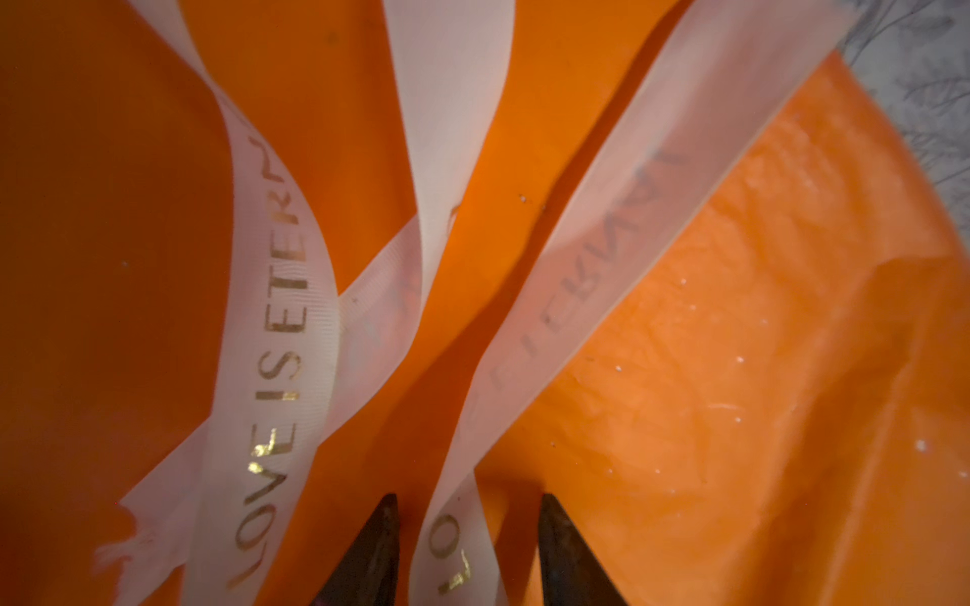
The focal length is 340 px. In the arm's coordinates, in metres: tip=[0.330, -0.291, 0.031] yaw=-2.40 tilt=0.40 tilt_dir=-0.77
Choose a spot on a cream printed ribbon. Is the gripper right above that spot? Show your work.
Cream printed ribbon: at (742, 49)
Spot straight below the gripper: (467, 514)
Offset right in the picture ≈ 0.061 m
Offset up in the picture ≈ 0.107 m
Picture right, in the arm's axes = (cos(yaw), sin(yaw)) = (cos(-2.40), sin(-2.40)) = (-0.737, -0.675)
Picture up, in the arm's axes = (-sin(yaw), cos(yaw)) = (0.675, -0.737)
Move = offset right * picture right + offset up * picture up = 0.061 * (-0.737, -0.675) + 0.107 * (0.675, -0.737) = (0.027, -0.120) m
New position = tip + move = (0.330, -0.291) + (0.027, -0.120) = (0.357, -0.411) m
Distance to move = sqrt(0.027^2 + (-0.120)^2) = 0.123 m
Lined up (within 0.02 m)? 0.123 >= 0.02, so no
